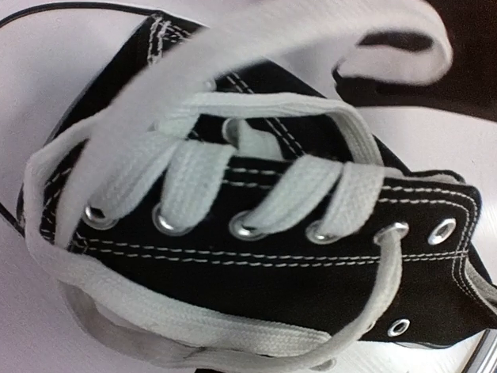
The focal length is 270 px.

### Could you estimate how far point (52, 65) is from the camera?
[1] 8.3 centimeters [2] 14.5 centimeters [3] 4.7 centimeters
1

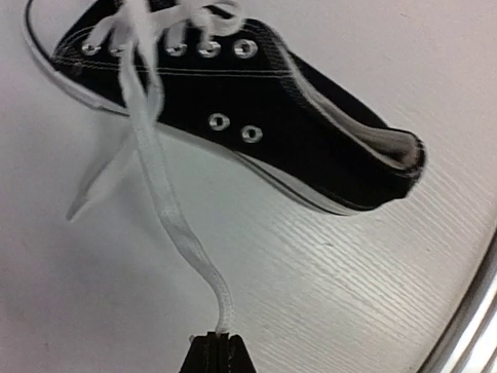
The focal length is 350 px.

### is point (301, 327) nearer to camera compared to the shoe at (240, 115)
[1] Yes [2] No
2

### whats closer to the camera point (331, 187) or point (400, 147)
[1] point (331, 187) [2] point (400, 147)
2

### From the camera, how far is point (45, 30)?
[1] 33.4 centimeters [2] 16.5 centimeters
2

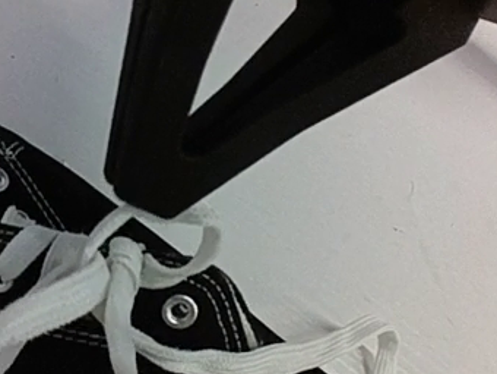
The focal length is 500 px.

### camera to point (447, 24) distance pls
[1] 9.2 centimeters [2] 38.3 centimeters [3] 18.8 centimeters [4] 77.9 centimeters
1

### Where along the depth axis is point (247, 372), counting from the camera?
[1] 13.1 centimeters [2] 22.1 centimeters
1

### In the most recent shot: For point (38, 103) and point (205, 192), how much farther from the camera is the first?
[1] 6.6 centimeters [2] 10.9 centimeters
2

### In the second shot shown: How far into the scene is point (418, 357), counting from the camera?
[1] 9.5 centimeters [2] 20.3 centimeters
2

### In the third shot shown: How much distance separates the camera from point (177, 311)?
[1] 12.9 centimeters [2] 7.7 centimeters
1

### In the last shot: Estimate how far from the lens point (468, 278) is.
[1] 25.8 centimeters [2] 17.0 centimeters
1

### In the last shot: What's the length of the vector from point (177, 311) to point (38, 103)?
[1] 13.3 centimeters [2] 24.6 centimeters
1

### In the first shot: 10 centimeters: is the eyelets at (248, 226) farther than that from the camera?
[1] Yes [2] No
2

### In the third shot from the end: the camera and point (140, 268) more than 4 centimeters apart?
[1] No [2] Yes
2

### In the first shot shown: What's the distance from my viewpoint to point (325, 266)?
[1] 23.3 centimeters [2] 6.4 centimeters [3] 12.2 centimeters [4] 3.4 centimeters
2

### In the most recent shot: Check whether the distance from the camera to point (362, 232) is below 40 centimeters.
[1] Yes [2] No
1

